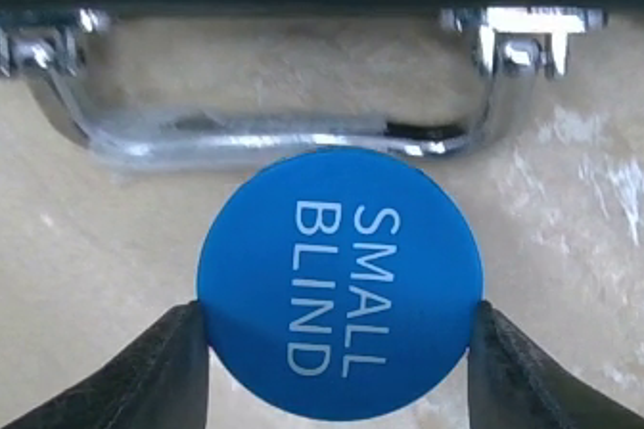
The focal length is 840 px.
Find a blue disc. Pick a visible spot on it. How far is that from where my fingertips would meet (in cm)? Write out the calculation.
Where the fingertips would meet: pixel (336, 373), depth: about 14.8 cm
Blue disc: pixel (340, 272), depth: about 14.2 cm
Ahead = object depth - fingertip depth = 14.2 - 14.8 = -0.6 cm
Right of the fingertips: about 0.1 cm
Down from the fingertips: about -1.8 cm
Straight-line distance = sqrt(ahead^2 + right^2 + down^2) = sqrt((-0.6)^2 + 0.1^2 + (-1.8)^2) = 1.9 cm
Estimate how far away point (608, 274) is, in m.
0.21
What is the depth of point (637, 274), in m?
0.21
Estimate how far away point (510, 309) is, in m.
0.22
